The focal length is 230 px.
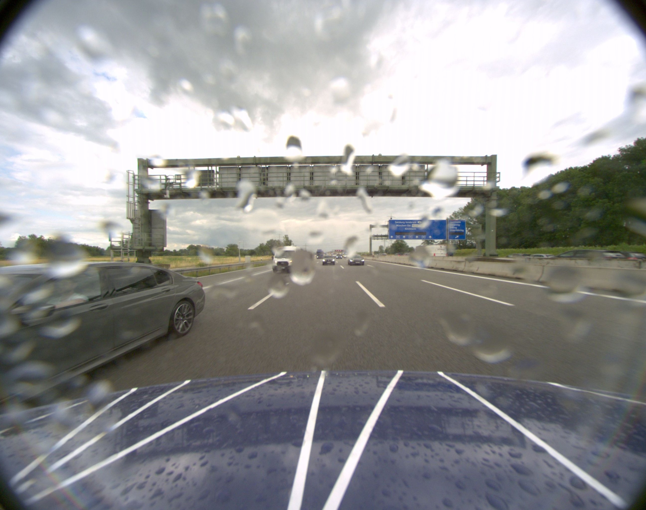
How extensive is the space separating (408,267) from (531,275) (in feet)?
46.7

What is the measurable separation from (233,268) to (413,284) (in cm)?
2207

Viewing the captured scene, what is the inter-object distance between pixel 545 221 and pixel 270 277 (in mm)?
94502

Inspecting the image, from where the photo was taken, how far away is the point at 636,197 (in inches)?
2202

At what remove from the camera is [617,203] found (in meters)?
66.1

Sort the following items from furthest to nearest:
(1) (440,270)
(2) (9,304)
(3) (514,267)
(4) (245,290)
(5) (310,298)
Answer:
(1) (440,270) → (3) (514,267) → (4) (245,290) → (5) (310,298) → (2) (9,304)

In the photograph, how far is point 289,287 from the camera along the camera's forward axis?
11.6 metres

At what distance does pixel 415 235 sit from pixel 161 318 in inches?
2649

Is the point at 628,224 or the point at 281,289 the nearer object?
the point at 281,289

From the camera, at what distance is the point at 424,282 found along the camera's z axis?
1228 cm

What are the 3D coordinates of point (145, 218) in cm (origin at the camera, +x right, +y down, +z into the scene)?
(-1395, -302, 1767)

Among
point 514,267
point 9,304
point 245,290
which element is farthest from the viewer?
point 514,267

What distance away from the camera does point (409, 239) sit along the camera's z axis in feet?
211

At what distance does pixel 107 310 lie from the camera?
10.0 ft

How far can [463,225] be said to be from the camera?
63953 millimetres

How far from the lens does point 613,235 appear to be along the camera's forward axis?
56523 millimetres

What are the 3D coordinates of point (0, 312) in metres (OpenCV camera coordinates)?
(-4.41, 0.75, 3.10)

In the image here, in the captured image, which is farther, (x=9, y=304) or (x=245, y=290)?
(x=245, y=290)

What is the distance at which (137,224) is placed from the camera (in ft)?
59.6

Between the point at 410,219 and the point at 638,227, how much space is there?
68490 mm

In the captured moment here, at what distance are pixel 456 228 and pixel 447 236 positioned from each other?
11.3ft

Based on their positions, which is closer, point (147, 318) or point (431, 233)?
point (147, 318)

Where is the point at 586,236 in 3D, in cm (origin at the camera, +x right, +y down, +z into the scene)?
(7209, -576, 6239)
